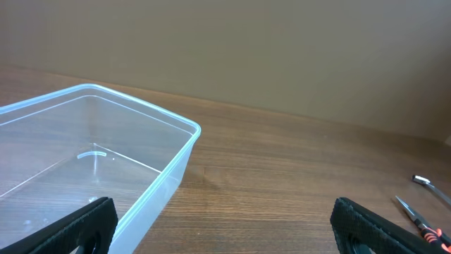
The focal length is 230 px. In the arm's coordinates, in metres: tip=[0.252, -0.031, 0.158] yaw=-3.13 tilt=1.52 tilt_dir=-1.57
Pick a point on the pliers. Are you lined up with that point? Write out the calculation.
Pliers: at (435, 237)
Going straight down, the gripper lands: below the image
Offset right in the image: about 0.387 m
Offset up in the image: about 0.164 m
Image right, in the arm's axes = (cos(yaw), sin(yaw)) = (cos(-3.13), sin(-3.13)) = (-1.000, -0.012)
Image up, in the arm's axes = (-sin(yaw), cos(yaw)) = (0.012, -1.000)
Move = offset right * image right + offset up * image up = 0.387 * (-1.000, -0.012) + 0.164 * (0.012, -1.000) = (-0.385, -0.169) m
New position = tip + move = (0.252, -0.031) + (-0.385, -0.169) = (-0.133, -0.200) m
Distance to move = sqrt((-0.385)^2 + (-0.169)^2) = 0.420 m
Lined up (within 0.02 m)? 0.420 >= 0.02, so no
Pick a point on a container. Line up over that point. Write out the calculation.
Container: at (94, 144)
Going straight down, the gripper lands: below the image
Offset right in the image: about -0.169 m
Offset up in the image: about 0.235 m
Image right, in the arm's axes = (cos(yaw), sin(yaw)) = (cos(-3.13), sin(-3.13)) = (-1.000, -0.012)
Image up, in the arm's axes = (-sin(yaw), cos(yaw)) = (0.012, -1.000)
Move = offset right * image right + offset up * image up = -0.169 * (-1.000, -0.012) + 0.235 * (0.012, -1.000) = (0.172, -0.233) m
New position = tip + move = (0.252, -0.031) + (0.172, -0.233) = (0.424, -0.264) m
Distance to move = sqrt(0.172^2 + (-0.233)^2) = 0.290 m
Lined up already (within 0.02 m)? 0.290 >= 0.02, so no
